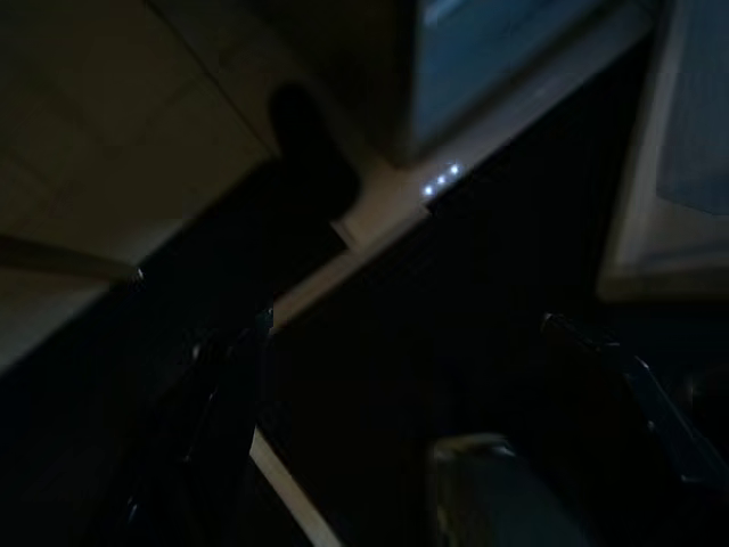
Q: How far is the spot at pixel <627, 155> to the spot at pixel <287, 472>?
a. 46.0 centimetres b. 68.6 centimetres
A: b
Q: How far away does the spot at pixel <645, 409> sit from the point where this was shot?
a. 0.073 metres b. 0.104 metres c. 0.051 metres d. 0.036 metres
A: a
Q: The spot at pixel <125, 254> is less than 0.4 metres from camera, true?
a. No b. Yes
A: a
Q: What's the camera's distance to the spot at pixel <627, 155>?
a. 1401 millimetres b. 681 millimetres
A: b
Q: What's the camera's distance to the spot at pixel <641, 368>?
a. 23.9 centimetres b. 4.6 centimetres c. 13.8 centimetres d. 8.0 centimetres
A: d
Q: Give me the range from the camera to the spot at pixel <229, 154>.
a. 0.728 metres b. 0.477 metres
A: a
